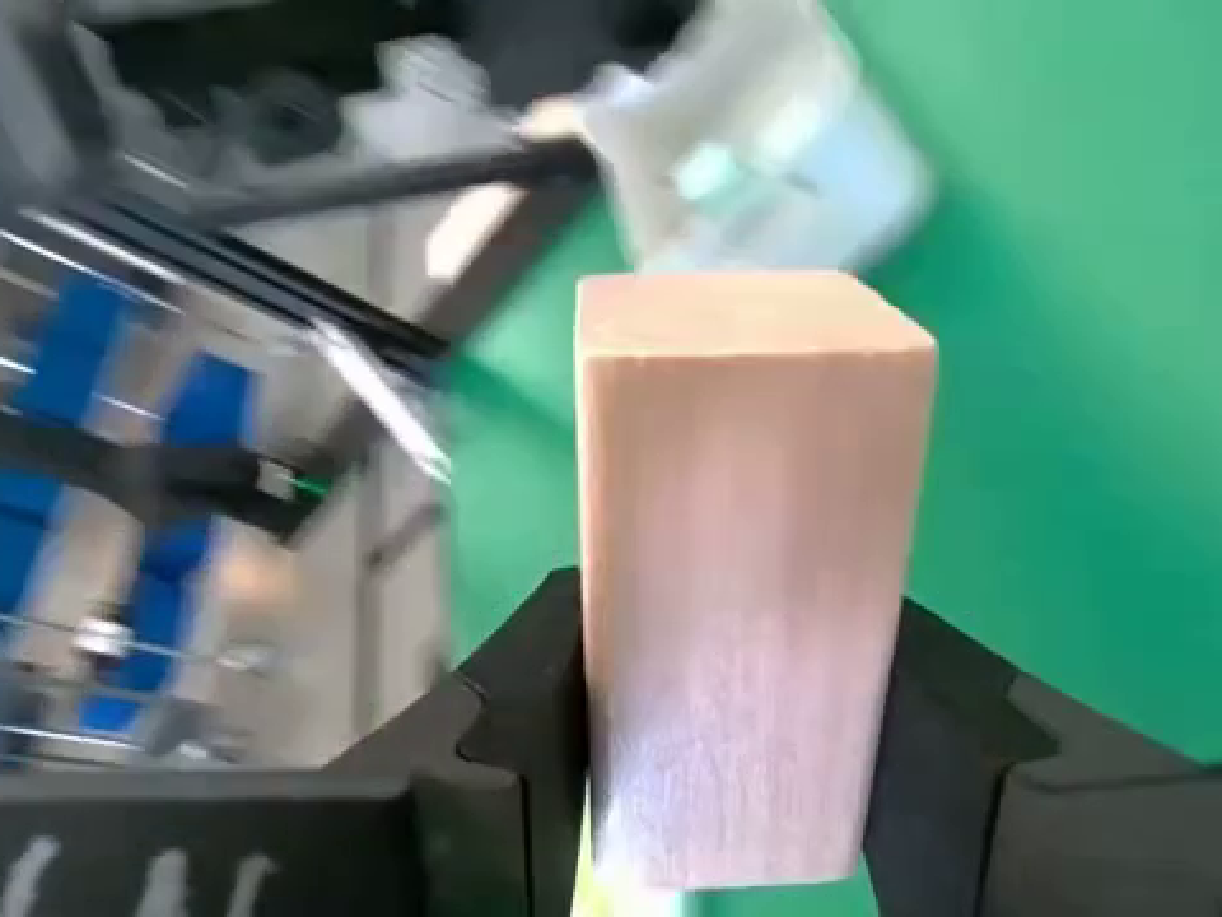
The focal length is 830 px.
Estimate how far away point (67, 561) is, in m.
2.829
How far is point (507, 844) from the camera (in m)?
0.060
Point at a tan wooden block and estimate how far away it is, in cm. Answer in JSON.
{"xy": [757, 373], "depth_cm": 6.9}
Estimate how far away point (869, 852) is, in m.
0.086
